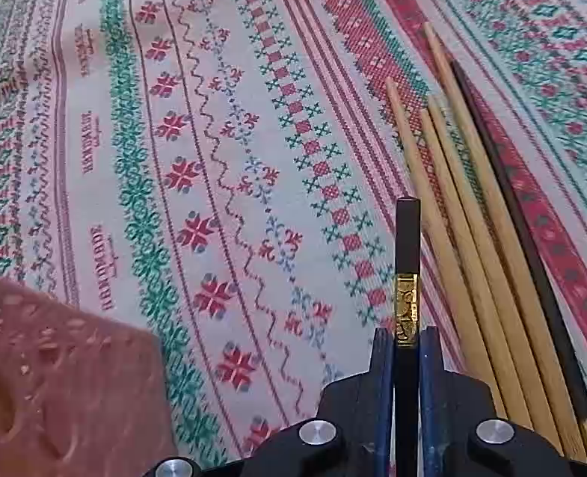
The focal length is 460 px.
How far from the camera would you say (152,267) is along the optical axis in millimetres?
181

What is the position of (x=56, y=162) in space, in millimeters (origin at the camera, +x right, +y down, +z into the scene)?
(-127, -37, 217)

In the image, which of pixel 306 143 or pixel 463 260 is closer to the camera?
pixel 463 260

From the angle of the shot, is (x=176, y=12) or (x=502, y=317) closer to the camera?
(x=502, y=317)

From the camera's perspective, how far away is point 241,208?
0.181 metres

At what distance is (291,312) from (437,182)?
0.235ft

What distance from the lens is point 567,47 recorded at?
0.571 feet

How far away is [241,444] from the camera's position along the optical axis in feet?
0.489

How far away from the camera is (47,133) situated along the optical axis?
22.8cm

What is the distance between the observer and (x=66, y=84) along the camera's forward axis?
0.784ft

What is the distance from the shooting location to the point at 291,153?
0.184 metres

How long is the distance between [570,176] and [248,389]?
145 mm

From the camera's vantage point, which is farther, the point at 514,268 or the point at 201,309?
the point at 201,309

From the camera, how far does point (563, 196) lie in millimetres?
152

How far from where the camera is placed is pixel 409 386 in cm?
11.1

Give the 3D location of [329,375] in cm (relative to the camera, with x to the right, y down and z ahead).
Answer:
(1.1, 4.6, 15.1)

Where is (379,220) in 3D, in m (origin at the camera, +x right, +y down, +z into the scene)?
(0.031, -0.006, 0.165)

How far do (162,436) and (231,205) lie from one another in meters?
0.091

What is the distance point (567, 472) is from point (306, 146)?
15.1cm

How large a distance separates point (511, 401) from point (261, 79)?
167mm

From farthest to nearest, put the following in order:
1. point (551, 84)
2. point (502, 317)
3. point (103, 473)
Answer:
1. point (551, 84)
2. point (502, 317)
3. point (103, 473)

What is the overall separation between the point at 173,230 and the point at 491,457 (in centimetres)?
14.9

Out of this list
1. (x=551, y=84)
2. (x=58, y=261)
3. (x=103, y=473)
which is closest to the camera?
(x=103, y=473)
